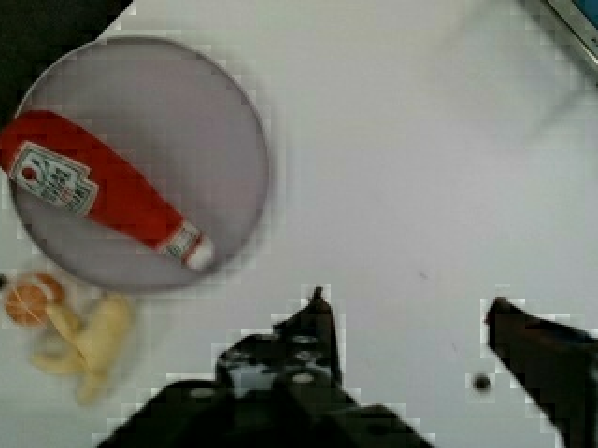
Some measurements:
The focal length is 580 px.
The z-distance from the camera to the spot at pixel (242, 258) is 22 inches.
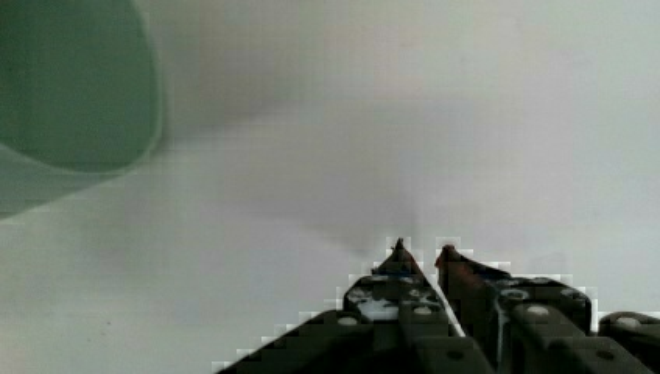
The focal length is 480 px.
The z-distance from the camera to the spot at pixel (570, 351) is 4 inches.
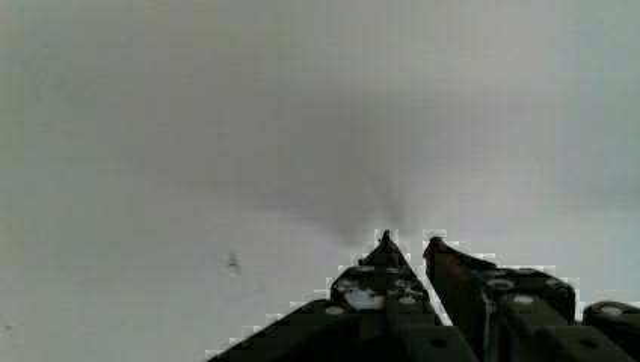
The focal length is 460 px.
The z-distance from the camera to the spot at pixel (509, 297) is 5 inches.
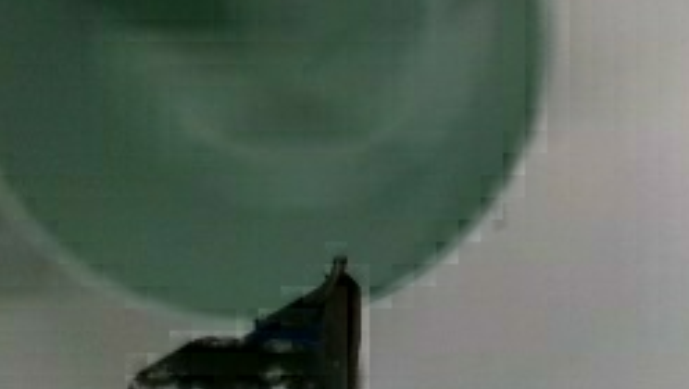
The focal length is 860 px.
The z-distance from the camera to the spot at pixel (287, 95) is 10 inches.
